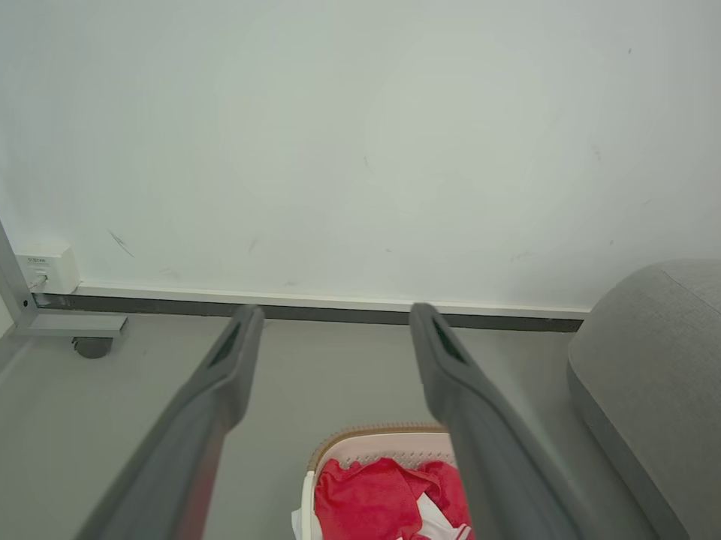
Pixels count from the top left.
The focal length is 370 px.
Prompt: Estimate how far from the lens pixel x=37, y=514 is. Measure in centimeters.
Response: around 42.0 cm

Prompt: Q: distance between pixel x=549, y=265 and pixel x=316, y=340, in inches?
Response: around 21.2 in

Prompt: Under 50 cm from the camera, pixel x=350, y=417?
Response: no

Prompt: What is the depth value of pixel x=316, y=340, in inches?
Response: around 31.2 in

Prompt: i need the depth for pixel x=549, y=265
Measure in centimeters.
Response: around 84.0 cm

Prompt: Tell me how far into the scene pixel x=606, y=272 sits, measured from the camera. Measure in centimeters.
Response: around 86.8 cm

